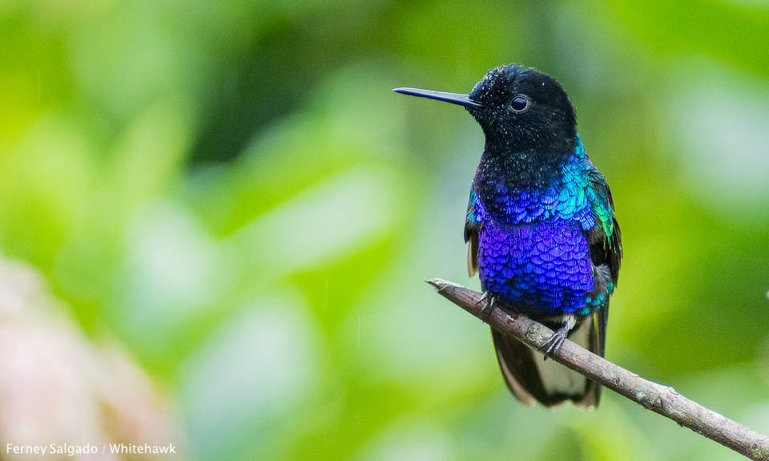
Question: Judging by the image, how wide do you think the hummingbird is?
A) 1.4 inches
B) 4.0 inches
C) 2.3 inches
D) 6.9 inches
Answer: A

